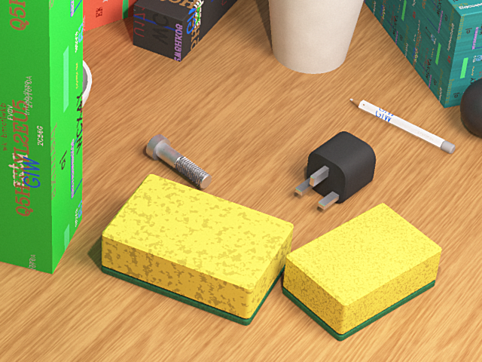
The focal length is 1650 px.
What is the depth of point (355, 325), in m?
1.126
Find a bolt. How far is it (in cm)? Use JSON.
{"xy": [177, 161], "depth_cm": 124.0}
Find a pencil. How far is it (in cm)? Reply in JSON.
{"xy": [404, 126], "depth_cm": 130.0}
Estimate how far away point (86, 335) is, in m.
1.116
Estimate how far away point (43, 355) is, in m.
1.099
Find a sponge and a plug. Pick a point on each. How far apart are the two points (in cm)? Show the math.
Sponge: at (361, 271), depth ≈ 112.7 cm
Plug: at (339, 169), depth ≈ 121.1 cm
Offset across the image ≈ 7.1 cm
Depth offset = 121.1 − 112.7 = 8.4 cm
Straight-line distance = √(offset across the image² + depth offset²) = √(7.1² + 8.4²) = 11.0 cm
